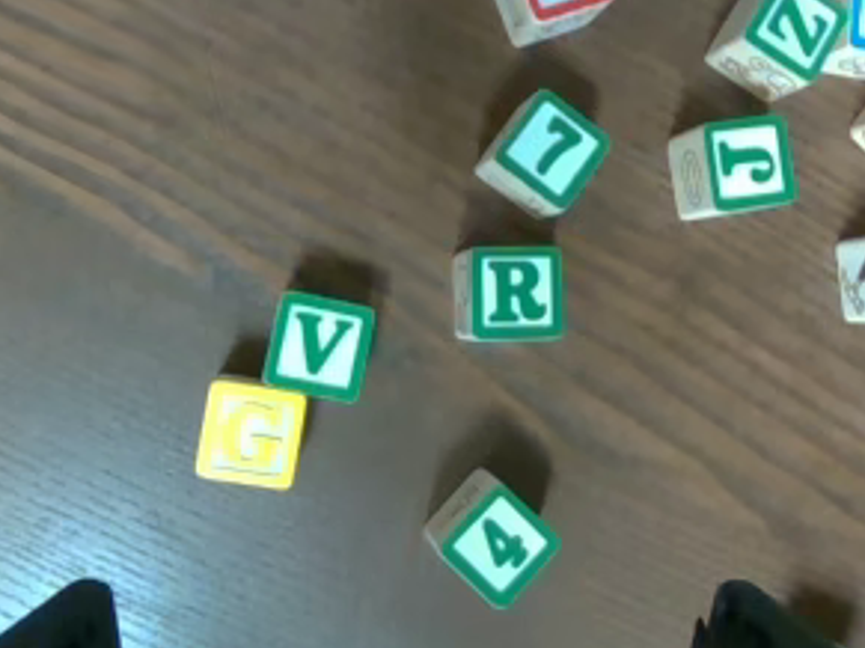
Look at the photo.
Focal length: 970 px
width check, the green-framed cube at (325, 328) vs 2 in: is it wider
No.

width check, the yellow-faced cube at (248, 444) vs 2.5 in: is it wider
No.

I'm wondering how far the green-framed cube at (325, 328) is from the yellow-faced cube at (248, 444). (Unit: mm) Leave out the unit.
43

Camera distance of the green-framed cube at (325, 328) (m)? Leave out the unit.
0.303

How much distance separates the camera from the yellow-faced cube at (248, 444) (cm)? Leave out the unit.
29.9

